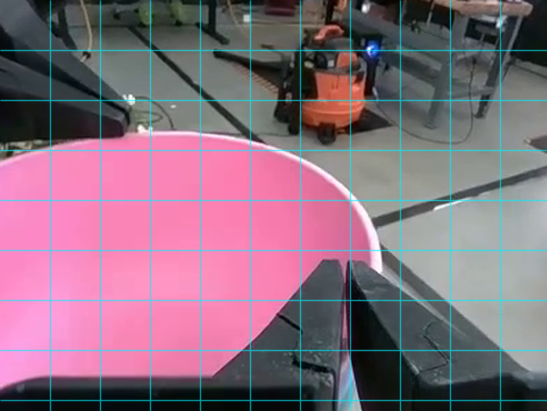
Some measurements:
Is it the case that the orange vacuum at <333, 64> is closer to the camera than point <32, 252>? No
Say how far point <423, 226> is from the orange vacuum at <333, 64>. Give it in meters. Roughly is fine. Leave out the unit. 1.2
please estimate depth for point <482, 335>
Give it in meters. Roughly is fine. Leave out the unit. 1.6
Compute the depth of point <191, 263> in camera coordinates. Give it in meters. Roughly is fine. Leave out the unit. 0.2
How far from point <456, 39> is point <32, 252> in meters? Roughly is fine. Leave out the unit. 3.3
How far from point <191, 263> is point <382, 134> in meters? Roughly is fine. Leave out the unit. 3.0
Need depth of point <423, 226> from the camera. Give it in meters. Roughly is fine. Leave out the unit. 2.2
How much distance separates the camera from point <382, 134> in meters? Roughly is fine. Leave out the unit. 3.0
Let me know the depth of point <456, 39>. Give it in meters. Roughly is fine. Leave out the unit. 2.9
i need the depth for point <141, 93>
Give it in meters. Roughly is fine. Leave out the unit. 3.4
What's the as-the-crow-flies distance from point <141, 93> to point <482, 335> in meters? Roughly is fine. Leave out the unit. 2.8
